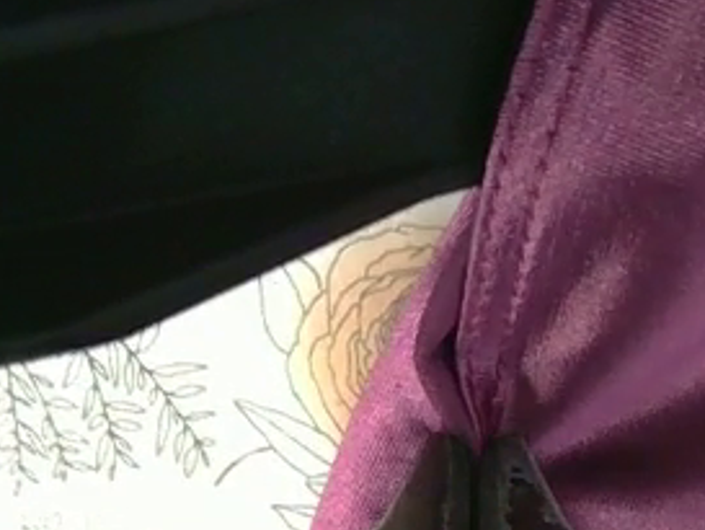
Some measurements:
Comparing the spot at <223, 314> and the spot at <631, 422>, the smaller distance from the camera belongs to the spot at <631, 422>.
The range from the camera to the spot at <543, 58> is 11.5 centimetres.
Of the spot at <378, 257> and the spot at <272, 153>, the one in front from the camera's view is the spot at <272, 153>.
The scene depth at the spot at <703, 14> is 11.6 centimetres.
The camera is separated from the spot at <406, 9> by 10.2 centimetres.
A string stretched from the spot at <223, 314> to the spot at <406, 9> would measure 7.0 centimetres.
The segment joining the spot at <543, 58> and the spot at <631, 422> has a length of 4.6 centimetres.
